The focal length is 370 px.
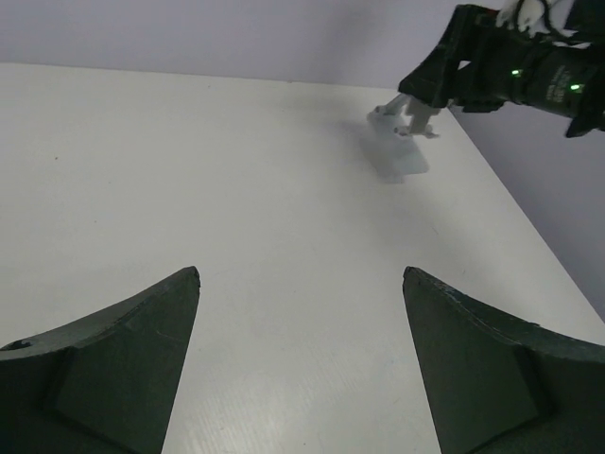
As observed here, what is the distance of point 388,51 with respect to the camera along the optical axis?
23.46 inches

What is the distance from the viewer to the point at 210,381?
0.944 feet

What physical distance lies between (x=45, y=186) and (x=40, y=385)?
0.300 m

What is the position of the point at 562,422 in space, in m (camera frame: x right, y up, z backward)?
(0.043, -0.031, -0.060)

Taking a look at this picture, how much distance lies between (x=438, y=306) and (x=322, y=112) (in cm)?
47.9

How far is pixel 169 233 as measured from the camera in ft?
1.093

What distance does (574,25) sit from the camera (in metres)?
0.307

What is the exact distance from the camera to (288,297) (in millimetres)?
360

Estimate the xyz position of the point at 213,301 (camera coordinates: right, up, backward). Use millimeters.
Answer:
(-80, -59, -322)

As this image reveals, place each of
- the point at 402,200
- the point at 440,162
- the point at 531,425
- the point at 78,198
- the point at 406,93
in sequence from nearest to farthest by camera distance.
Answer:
1. the point at 531,425
2. the point at 78,198
3. the point at 406,93
4. the point at 402,200
5. the point at 440,162

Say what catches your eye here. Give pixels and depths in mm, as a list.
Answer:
- stand [399,154]: 591 mm

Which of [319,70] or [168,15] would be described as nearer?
[168,15]

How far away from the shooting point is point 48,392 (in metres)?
0.063

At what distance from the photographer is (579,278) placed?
698 millimetres

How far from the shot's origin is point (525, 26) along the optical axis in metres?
0.361

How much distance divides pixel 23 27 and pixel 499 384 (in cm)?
43.3

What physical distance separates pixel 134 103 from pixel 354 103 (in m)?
0.344

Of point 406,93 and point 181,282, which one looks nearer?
point 181,282
